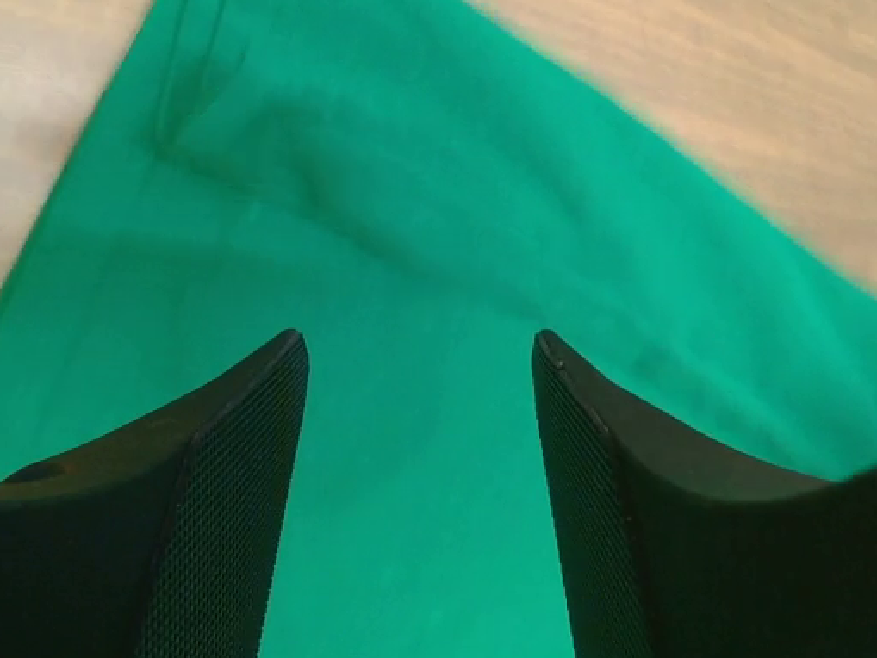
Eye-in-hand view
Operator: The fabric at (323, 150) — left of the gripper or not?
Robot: Yes
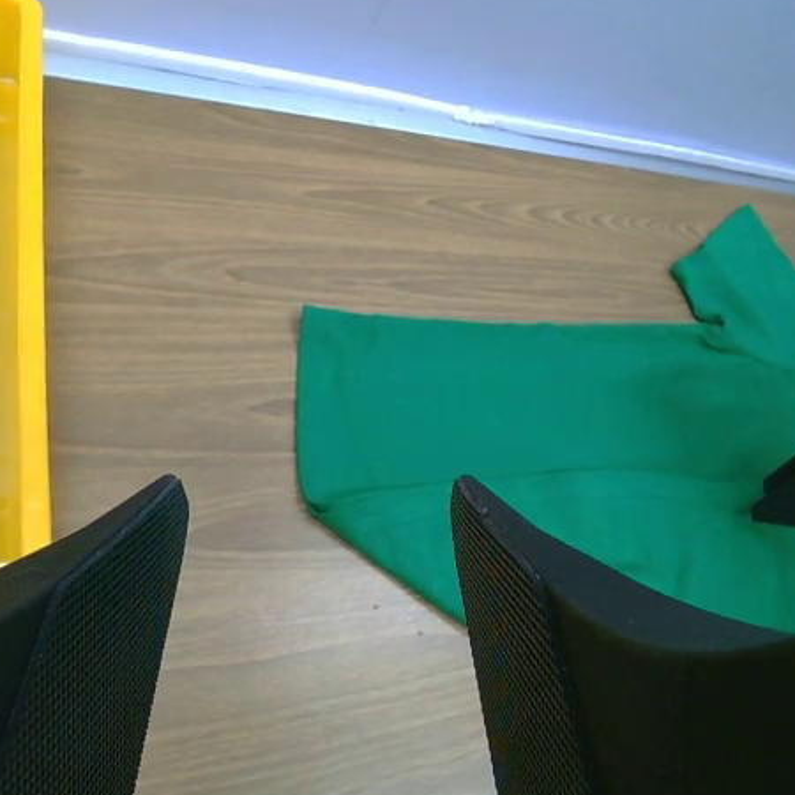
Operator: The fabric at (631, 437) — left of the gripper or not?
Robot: No
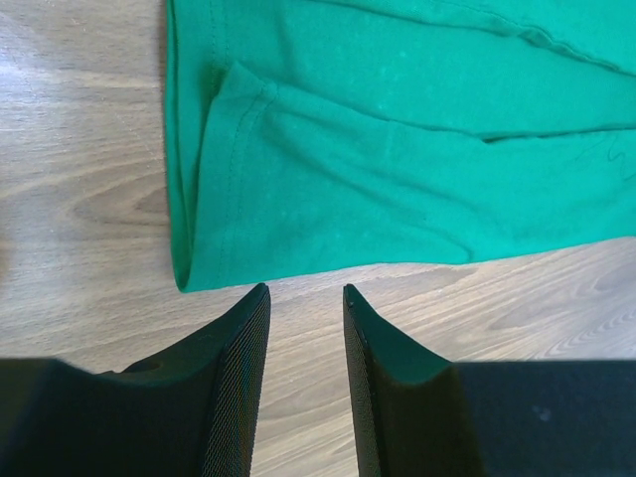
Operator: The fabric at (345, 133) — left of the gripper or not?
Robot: No
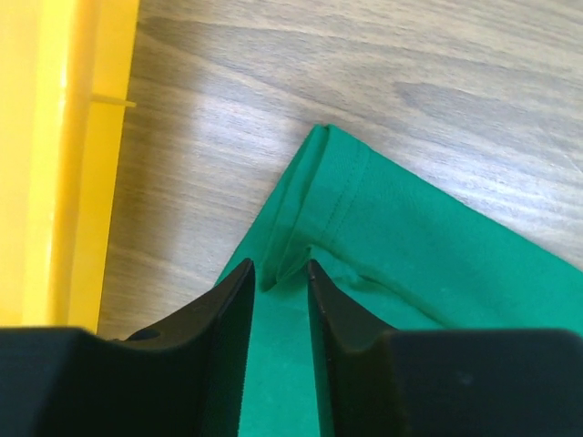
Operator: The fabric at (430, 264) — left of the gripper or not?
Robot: No
